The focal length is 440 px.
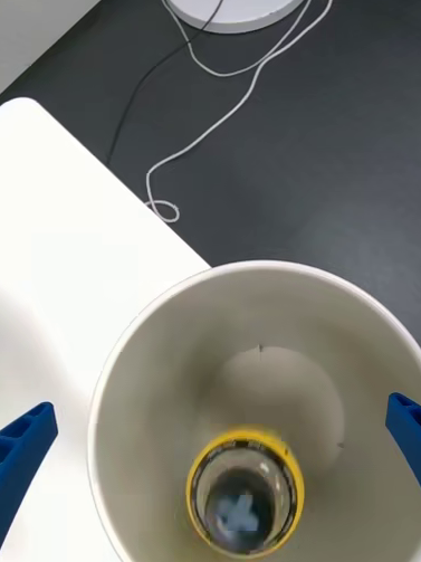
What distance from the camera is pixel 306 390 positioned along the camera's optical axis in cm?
46.6

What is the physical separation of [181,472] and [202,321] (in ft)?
0.447

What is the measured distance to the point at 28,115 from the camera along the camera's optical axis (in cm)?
63.3

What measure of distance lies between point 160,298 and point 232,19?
60.95 inches

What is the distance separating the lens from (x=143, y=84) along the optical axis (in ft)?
5.108

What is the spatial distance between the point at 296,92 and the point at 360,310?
1.350 meters

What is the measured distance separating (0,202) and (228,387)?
39.6cm

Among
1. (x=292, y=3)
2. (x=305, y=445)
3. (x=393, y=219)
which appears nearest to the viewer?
(x=305, y=445)

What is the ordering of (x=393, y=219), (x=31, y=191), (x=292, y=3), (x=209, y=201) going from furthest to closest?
(x=292, y=3), (x=209, y=201), (x=393, y=219), (x=31, y=191)

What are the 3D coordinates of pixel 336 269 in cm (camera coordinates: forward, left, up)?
(125.3, -36.3, 3.2)

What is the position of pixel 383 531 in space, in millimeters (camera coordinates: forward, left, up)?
(262, -106, -154)

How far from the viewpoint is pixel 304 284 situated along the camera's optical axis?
0.282 meters

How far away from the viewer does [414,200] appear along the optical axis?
1270mm

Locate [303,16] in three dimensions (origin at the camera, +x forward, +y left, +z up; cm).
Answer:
(152.6, -32.6, 93.1)

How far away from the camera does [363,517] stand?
296 mm

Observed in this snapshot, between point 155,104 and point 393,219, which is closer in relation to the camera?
point 393,219

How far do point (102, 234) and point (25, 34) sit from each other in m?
1.400

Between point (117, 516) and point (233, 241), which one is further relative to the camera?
point (233, 241)

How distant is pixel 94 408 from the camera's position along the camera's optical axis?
268 mm

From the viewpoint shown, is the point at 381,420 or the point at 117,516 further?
the point at 381,420

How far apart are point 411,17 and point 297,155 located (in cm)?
64.8

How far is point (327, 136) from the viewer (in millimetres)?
1375

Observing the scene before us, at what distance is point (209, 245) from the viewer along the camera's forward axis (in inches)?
52.71
